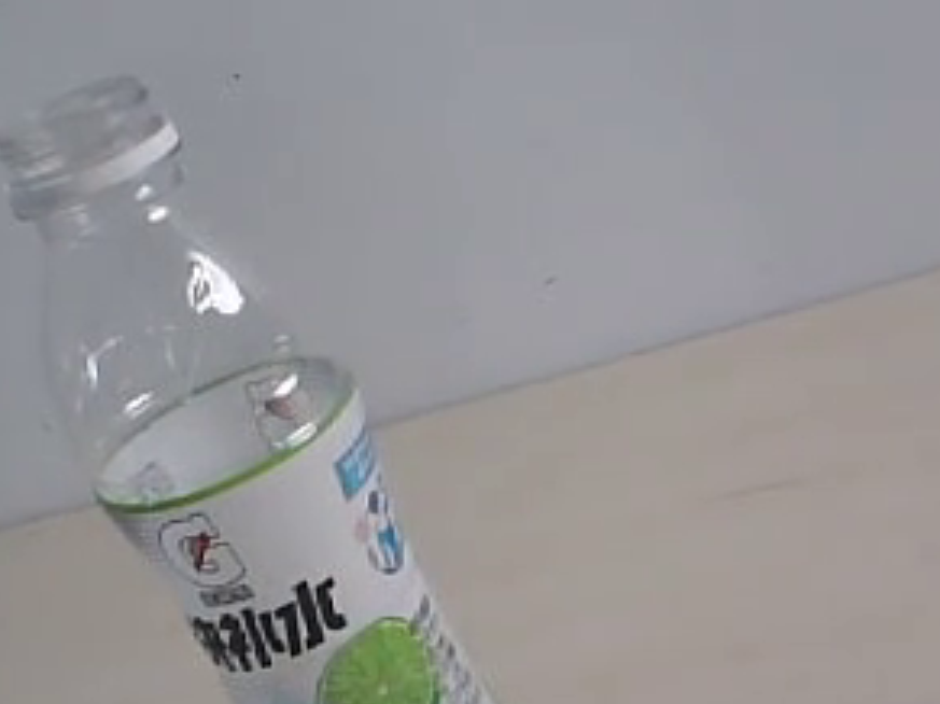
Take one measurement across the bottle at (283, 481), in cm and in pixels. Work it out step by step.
Real span ≈ 6.4 cm
Endpoints: (140, 553), (371, 438)
Apparent span = √((371 - 140)² + (553 - 438)²) = 258 px
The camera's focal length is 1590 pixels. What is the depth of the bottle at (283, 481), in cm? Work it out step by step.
Distance from the camera = focal length × real span / apparent span = 1590 × 6.4 / 258 = 39.4 cm
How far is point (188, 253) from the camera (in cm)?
37.7
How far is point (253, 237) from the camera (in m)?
0.68
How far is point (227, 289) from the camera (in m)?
0.38
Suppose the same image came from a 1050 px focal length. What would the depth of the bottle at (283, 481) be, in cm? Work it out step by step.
Distance from the camera = focal length × real span / apparent span = 1050 × 6.4 / 258 = 26.0 cm
